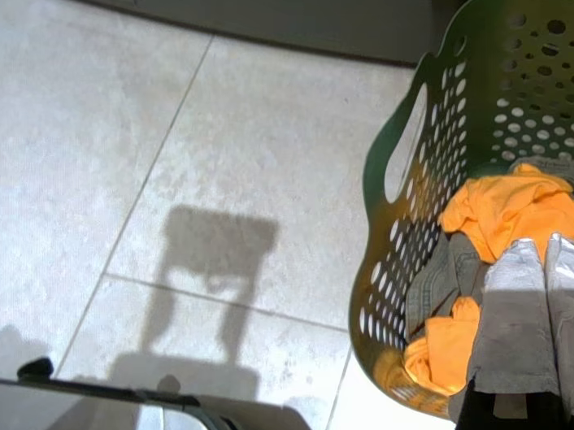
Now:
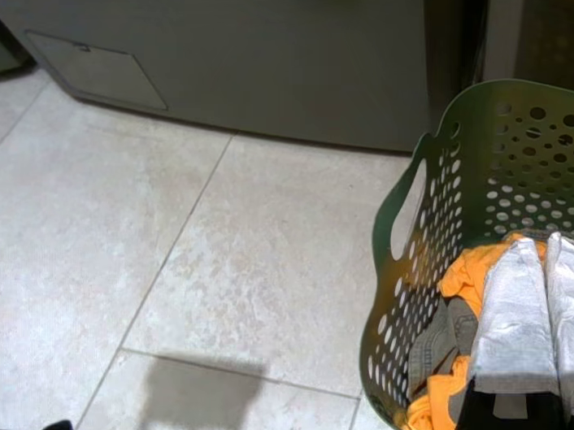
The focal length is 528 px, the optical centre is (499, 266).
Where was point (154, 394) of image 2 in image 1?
[143, 322]
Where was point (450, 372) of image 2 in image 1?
[449, 314]
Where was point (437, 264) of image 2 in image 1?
[437, 196]
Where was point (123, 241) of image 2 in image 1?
[99, 155]
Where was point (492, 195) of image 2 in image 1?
[500, 119]
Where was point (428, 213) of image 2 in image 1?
[428, 144]
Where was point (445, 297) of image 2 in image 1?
[446, 232]
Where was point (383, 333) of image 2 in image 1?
[377, 282]
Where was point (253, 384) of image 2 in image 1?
[245, 314]
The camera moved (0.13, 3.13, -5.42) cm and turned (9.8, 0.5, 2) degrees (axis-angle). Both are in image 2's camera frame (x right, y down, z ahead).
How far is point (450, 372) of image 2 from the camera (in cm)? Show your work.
Match in image 1: (449, 314)
Lens distortion: small
Corrected for the turn = (449, 314) rotated by (-9.8, -0.5, -2) degrees = (446, 409)
Shift in y = 409 - 372 = 37 px
Pixels from centre = 409 - 266 = 143 px
Depth = (focal length * move down - pixels from centre * move ahead) / shift = (528 * 3.13 - 143 * (-5.42)) / 37 = (1652.64 - (-775.06)) / 37 = 2427.7 / 37 = 65.6 cm
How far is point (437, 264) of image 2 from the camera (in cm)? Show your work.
Match in image 1: (437, 196)
Lens distortion: small
Corrected for the turn = (437, 196) rotated by (-9.8, -0.5, -2) degrees = (432, 289)
Shift in y = 289 - 264 = 25 px
Pixels from centre = 289 - 266 = 23 px
Depth = (focal length * move down - pixels from centre * move ahead) / shift = (528 * 3.13 - 23 * (-5.42)) / 25 = (1652.64 - (-124.66)) / 25 = 1777.3 / 25 = 71.1 cm
